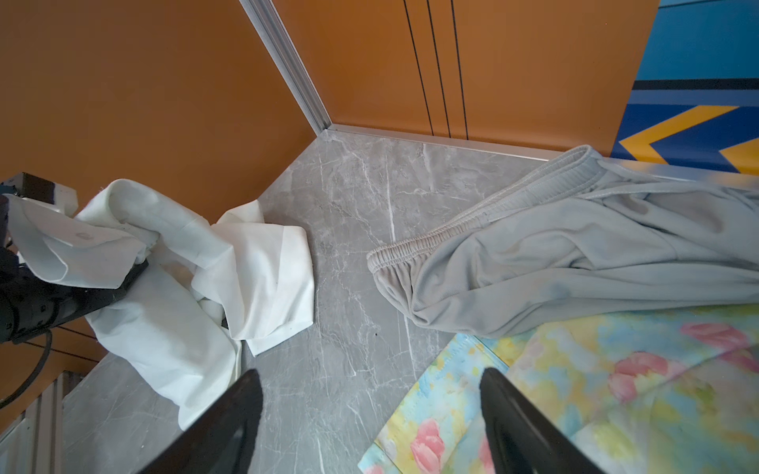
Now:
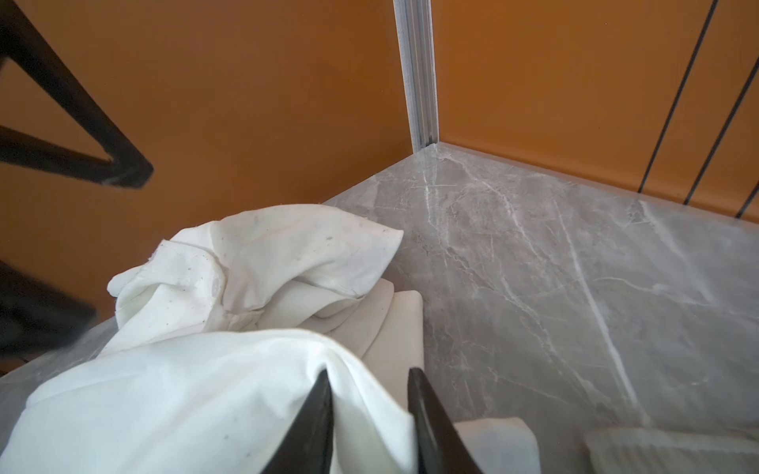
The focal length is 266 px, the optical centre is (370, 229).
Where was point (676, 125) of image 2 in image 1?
[428, 97]
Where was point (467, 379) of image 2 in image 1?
[337, 258]
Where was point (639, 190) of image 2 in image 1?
[432, 133]
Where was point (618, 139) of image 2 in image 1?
[412, 107]
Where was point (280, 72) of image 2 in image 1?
[196, 119]
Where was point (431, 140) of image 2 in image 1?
[325, 124]
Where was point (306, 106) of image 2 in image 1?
[223, 134]
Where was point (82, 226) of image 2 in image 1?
hidden
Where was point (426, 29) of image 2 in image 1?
[291, 49]
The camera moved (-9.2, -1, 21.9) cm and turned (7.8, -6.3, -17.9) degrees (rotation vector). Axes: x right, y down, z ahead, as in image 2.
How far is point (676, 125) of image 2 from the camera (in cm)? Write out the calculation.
In image 1: (428, 97)
Lens distortion: small, but non-square pixels can throw off triangulation
Depth by eye ≈ 25.9 cm
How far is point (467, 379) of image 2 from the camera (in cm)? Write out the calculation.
In image 1: (337, 258)
Lens distortion: small, but non-square pixels can throw off triangulation
Depth by eye ≈ 18.2 cm
